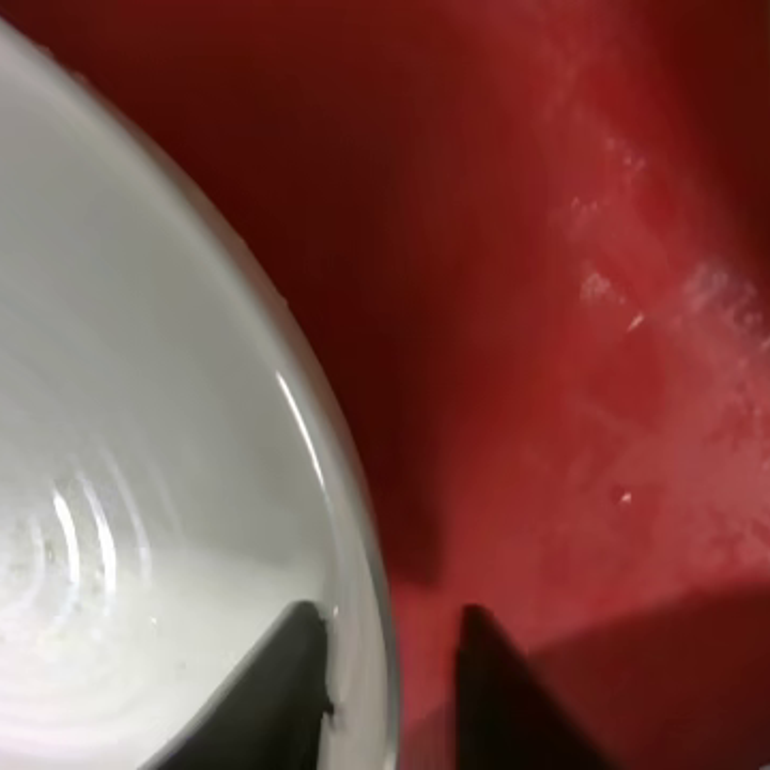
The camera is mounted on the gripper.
How far is the white plate at pixel (41,439) from the fingertips, broken down into sideways, up-down and forward-back?
left 5.2 cm, up 2.0 cm, forward 1.9 cm
